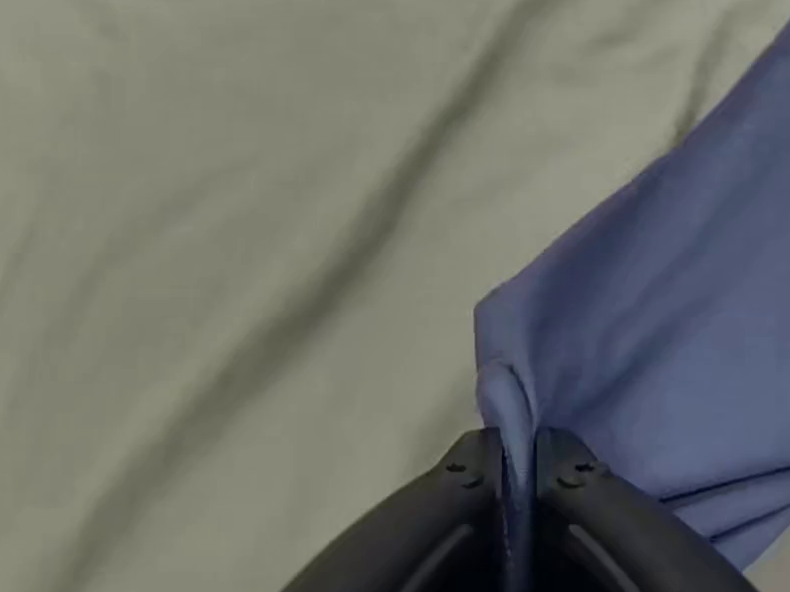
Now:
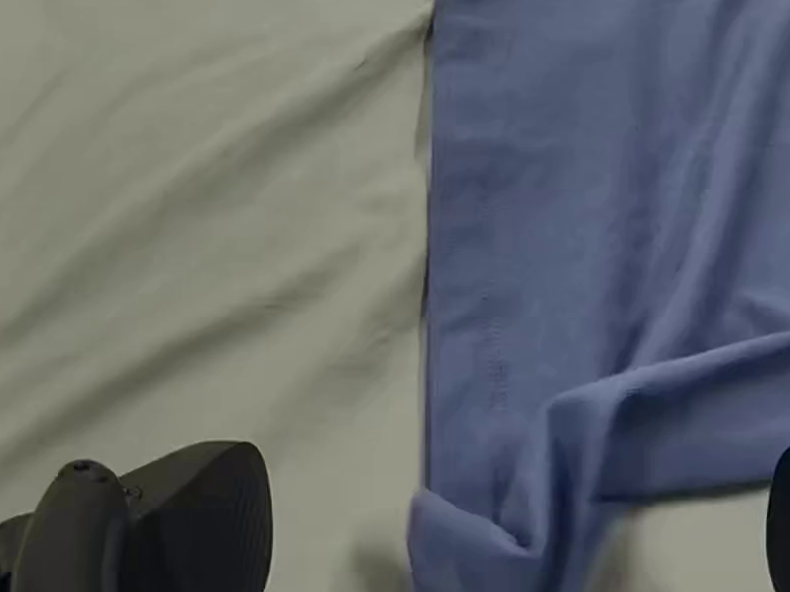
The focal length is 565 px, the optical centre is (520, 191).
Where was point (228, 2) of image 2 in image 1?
[199, 117]
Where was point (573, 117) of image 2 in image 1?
[636, 268]
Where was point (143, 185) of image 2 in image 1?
[156, 419]
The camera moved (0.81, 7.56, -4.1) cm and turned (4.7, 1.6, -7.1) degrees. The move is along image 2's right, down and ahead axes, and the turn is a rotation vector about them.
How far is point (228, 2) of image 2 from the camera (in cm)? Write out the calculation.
In image 1: (199, 117)
Lens distortion: too large to triangulate
Depth by eye ≈ 29.5 cm
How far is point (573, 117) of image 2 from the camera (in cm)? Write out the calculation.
In image 1: (636, 268)
Lens distortion: small
Corrected for the turn = (636, 268) rotated by (-4.7, -1.6, 7.1) degrees = (608, 328)
Shift in y = 328 − 117 = 211 px
Pixels from centre = 328 − 191 = 137 px
Depth = (focal length × move down − pixels from centre × move ahead) ÷ shift = (565 × 7.56 − 137 × (-4.1)) ÷ 211 = (4271.4 − (-561.7)) ÷ 211 = 4833.1 ÷ 211 = 22.9 cm
